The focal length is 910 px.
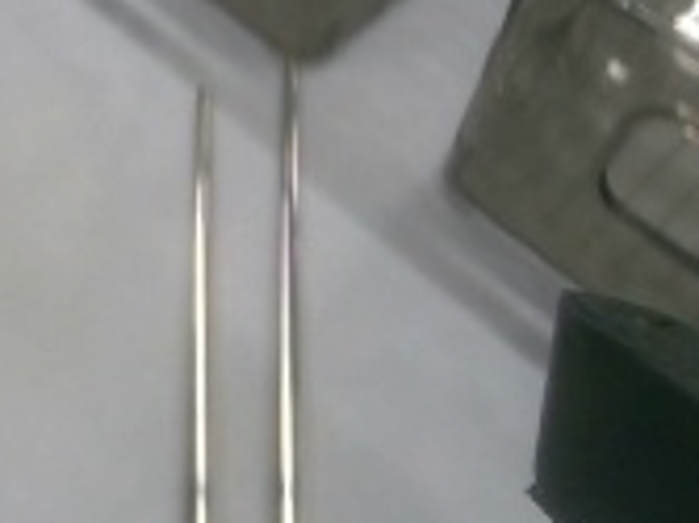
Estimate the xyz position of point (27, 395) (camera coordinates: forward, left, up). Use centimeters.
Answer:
(19.5, 7.2, -3.0)

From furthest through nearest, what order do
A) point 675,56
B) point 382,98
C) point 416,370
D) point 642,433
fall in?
point 382,98 → point 416,370 → point 675,56 → point 642,433

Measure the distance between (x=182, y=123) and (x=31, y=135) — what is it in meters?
0.040

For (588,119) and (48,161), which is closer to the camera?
(588,119)

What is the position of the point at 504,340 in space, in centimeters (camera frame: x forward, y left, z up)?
(22.3, -3.4, -1.9)

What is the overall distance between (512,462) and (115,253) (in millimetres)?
103

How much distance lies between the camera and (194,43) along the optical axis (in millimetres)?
252

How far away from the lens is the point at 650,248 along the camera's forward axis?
207 millimetres

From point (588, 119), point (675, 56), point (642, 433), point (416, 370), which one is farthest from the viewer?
point (416, 370)

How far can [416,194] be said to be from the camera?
0.784ft

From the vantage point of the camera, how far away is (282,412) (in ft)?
0.671

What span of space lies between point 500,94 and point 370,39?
2.59 inches

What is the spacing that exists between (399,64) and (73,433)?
5.31 inches

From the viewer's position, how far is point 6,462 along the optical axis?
0.614 feet

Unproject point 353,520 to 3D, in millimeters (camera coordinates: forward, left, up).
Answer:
(196, 0, -55)

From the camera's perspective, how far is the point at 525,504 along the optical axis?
0.671 ft

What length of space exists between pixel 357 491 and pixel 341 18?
0.401 ft

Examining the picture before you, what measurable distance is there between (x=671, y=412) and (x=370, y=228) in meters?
0.150

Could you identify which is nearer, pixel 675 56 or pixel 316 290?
pixel 675 56

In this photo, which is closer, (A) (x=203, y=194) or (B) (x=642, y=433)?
(B) (x=642, y=433)

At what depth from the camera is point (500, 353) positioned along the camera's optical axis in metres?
0.221

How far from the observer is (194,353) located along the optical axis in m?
0.208

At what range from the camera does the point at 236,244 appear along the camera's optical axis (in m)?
0.223
